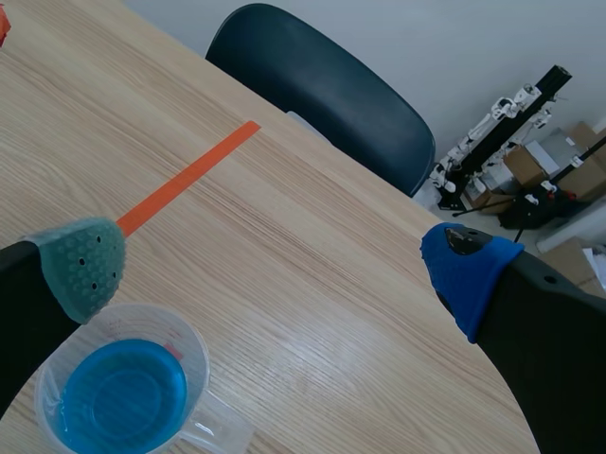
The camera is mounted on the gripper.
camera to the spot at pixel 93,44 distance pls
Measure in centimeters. 49.1 cm
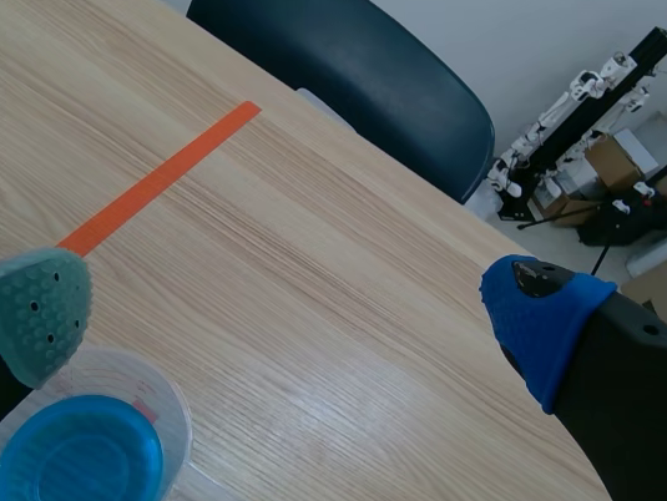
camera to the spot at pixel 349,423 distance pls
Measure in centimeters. 36.0 cm
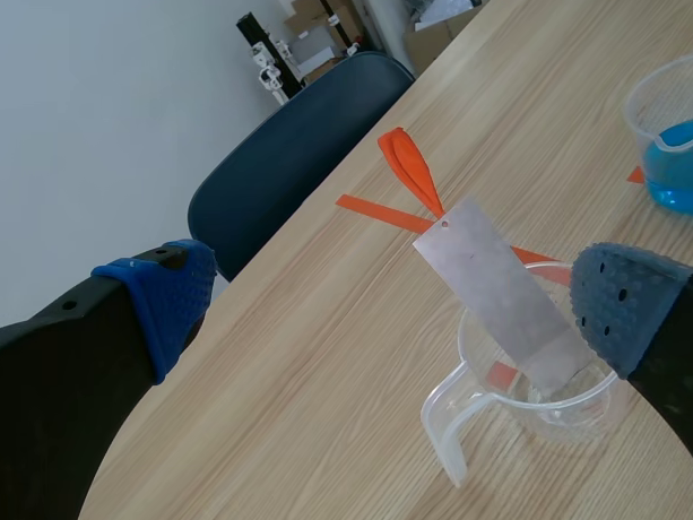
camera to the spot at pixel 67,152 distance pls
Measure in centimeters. 108.8 cm
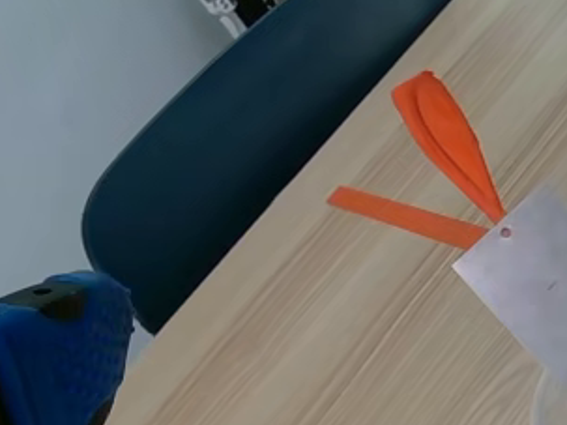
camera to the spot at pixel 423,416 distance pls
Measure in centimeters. 39.7 cm
